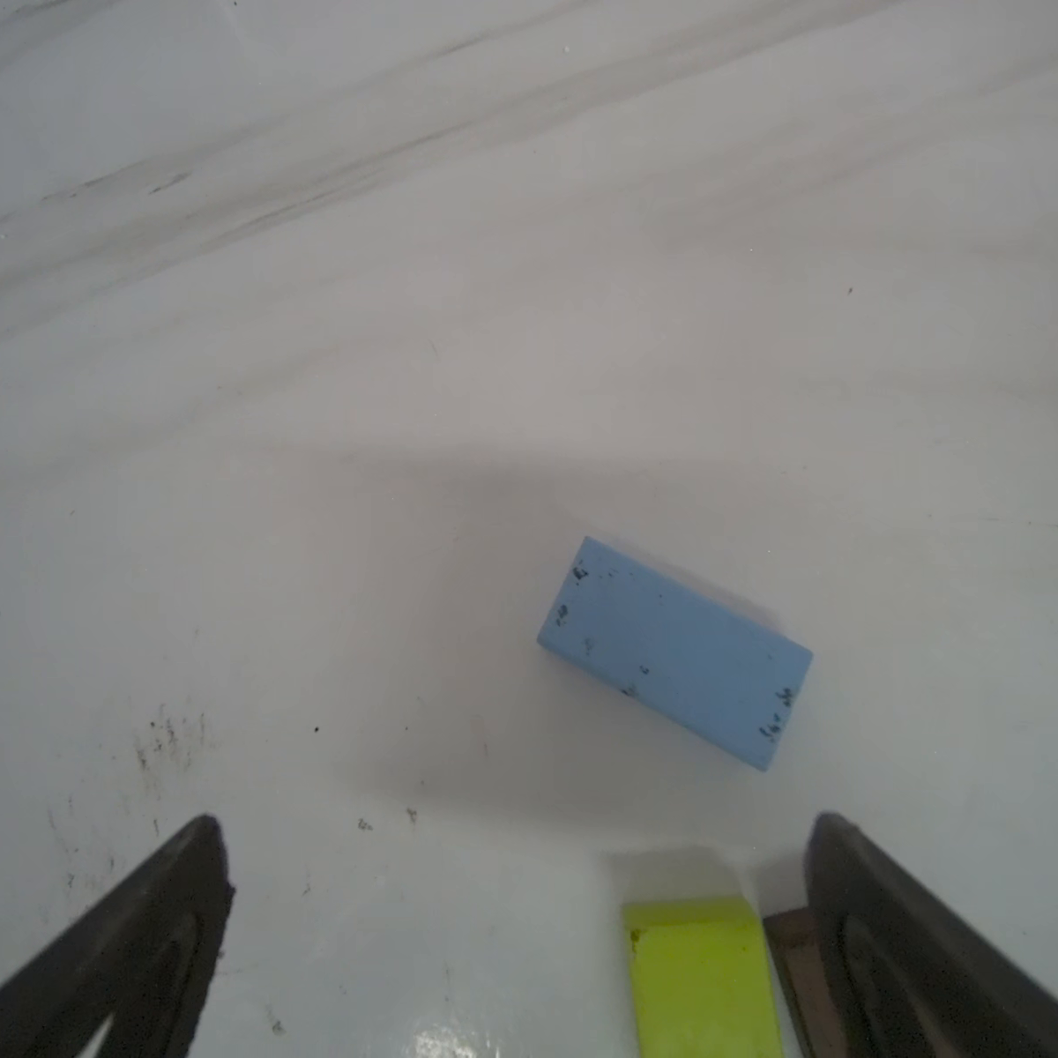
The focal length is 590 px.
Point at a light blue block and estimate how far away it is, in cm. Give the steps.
Location: (659, 641)
Endpoints: (559, 594), (791, 713)
Apparent size = sqrt((791 - 559)**2 + (713 - 594)**2) = 261 px
Physical size ~ 6.0 cm
Distance = focal length * physical size / apparent size = 590 * 6.0 / 261 = 13.6 cm
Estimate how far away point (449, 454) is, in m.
0.180
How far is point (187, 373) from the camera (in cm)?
20.0
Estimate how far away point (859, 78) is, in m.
0.189
